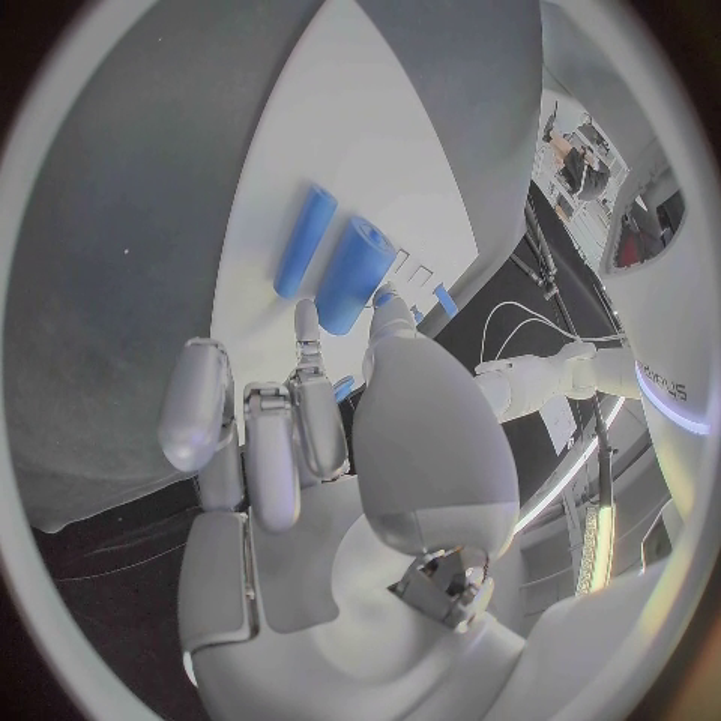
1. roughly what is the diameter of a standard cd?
about 12 cm
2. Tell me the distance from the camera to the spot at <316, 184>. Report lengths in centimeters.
8.1
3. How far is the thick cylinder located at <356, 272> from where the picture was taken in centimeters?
10.8
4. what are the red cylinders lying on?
they're blue, on a white surface
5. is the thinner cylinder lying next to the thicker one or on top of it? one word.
next
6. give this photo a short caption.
robot hand near objects on a white surface
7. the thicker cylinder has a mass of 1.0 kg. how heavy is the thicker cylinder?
1.0 kg
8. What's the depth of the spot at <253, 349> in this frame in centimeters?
14.4
